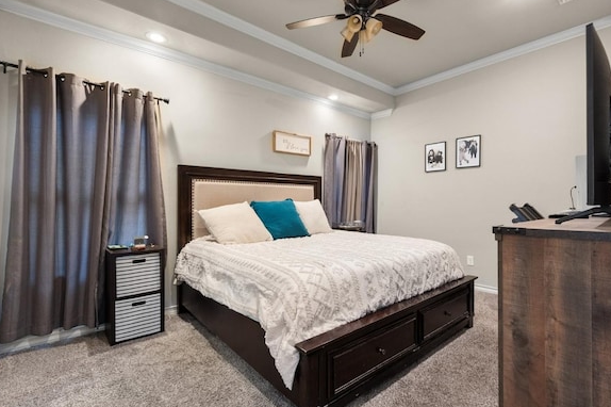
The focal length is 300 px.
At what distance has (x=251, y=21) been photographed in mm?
3060

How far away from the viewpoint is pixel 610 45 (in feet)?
9.24

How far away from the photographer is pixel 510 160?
3.47 m

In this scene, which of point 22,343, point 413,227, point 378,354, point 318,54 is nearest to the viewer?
point 378,354

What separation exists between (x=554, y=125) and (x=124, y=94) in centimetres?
429

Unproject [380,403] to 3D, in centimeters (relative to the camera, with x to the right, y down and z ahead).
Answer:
(42, 111, 165)

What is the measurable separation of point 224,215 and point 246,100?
154cm

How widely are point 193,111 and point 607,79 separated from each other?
322 centimetres

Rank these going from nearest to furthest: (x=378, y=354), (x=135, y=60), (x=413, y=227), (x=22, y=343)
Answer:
1. (x=378, y=354)
2. (x=22, y=343)
3. (x=135, y=60)
4. (x=413, y=227)

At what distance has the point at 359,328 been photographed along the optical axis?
1.62 meters

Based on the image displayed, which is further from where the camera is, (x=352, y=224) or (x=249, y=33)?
(x=352, y=224)

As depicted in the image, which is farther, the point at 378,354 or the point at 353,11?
the point at 353,11

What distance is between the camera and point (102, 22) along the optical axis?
261 cm

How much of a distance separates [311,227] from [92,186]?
2095 millimetres

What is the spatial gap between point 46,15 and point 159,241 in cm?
200

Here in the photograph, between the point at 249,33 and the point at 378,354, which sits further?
the point at 249,33

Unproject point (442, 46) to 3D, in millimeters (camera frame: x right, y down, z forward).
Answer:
(1570, -1796, 3414)

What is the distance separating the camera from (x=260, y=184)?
3676mm

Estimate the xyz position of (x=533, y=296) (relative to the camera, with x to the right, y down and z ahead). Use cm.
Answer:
(72, 29, 91)

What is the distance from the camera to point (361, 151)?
15.6 feet

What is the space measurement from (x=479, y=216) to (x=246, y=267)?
314cm

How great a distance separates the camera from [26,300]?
7.53 ft

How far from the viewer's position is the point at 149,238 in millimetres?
2830
